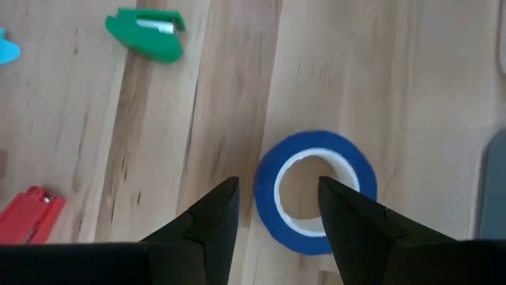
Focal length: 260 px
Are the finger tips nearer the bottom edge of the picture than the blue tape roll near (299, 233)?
No.
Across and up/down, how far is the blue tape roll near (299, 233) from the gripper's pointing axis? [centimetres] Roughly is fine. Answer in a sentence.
The gripper should go 1 cm to the right and 3 cm down.
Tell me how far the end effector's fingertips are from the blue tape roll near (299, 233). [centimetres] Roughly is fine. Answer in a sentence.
It's 3 cm.
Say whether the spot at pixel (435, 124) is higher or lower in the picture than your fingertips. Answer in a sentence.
In the picture, the spot at pixel (435, 124) appears higher than the fingertips.
